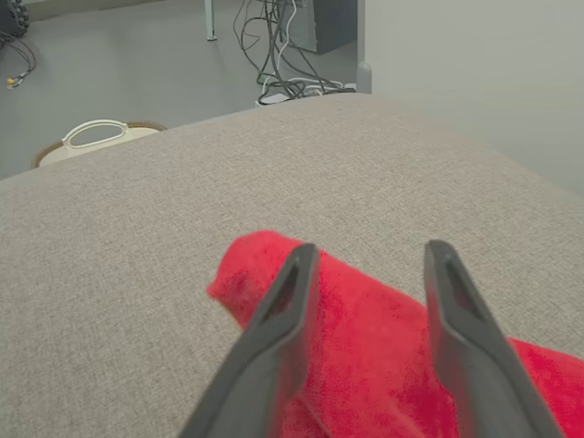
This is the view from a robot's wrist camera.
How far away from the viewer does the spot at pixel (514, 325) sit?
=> 22.5 cm
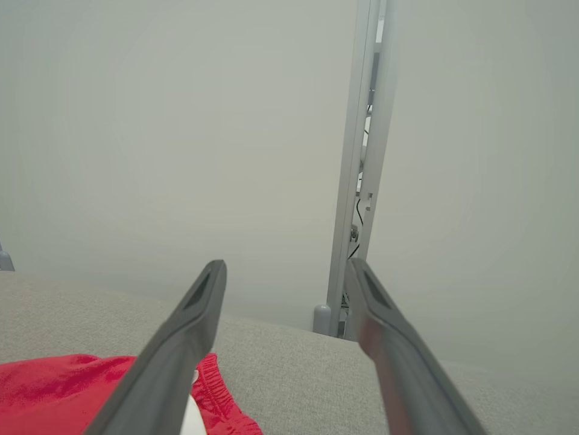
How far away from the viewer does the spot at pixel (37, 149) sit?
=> 70.5 cm
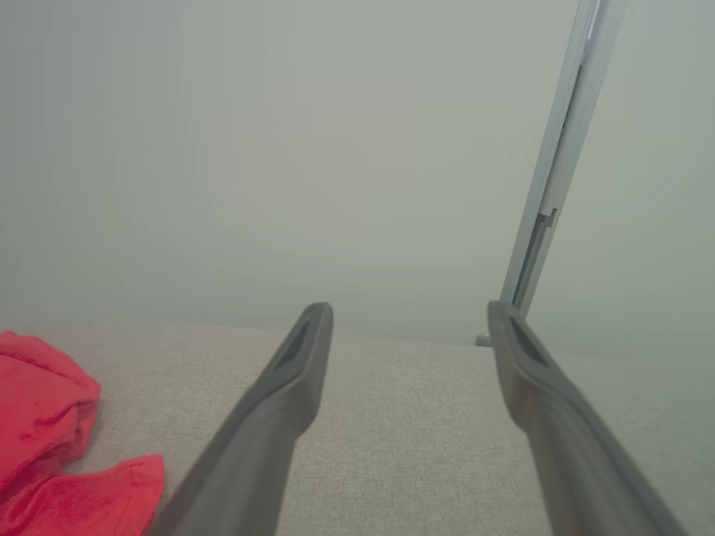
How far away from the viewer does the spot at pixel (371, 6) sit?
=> 56.7 cm
